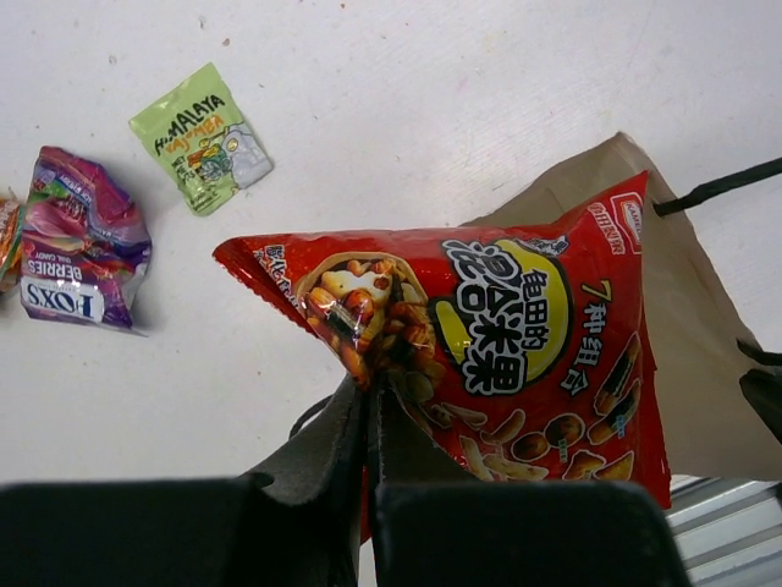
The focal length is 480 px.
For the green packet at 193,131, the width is eight centimetres.
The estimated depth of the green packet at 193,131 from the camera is forty centimetres.
